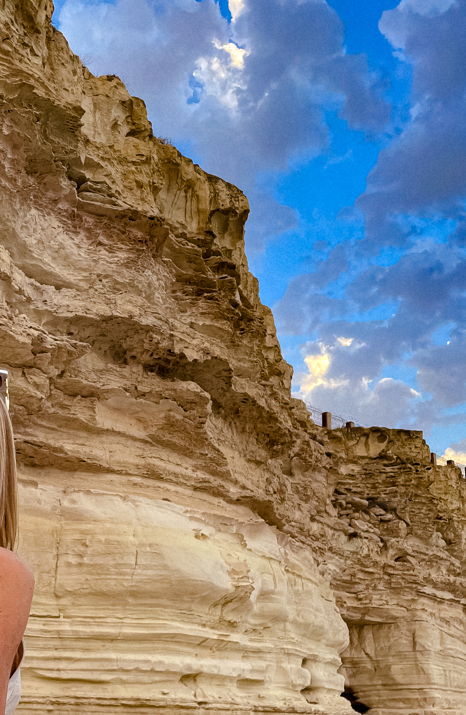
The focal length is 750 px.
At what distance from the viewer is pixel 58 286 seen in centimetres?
1526

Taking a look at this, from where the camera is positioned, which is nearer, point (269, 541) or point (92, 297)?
point (92, 297)

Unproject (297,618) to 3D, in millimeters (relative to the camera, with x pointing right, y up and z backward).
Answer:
(1647, -6674, -18782)

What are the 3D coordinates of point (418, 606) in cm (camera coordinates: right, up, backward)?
(729, -978, -2904)

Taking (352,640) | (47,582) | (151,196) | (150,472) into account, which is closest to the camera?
(47,582)

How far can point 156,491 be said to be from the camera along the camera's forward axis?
15.4 m

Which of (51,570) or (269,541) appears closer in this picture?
(51,570)

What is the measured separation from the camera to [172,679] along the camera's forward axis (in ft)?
43.8

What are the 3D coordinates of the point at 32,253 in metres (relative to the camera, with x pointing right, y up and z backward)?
(-3.94, 2.03, -14.70)

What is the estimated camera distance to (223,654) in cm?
1507

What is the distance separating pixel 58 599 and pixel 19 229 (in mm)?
7066

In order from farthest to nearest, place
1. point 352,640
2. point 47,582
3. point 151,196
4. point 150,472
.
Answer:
1. point 352,640
2. point 151,196
3. point 150,472
4. point 47,582

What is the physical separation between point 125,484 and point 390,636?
58.6 feet

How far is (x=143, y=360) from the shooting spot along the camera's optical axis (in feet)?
53.2

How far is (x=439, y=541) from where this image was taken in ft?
106

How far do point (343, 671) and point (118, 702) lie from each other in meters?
18.3

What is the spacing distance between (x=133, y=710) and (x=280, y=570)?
658cm

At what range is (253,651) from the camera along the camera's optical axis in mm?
16060

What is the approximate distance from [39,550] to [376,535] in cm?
1912

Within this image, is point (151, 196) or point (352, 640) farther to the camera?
point (352, 640)

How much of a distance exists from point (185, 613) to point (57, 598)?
2.64 meters

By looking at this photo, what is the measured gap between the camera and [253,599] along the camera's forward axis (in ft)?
54.1

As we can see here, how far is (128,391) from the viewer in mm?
15639
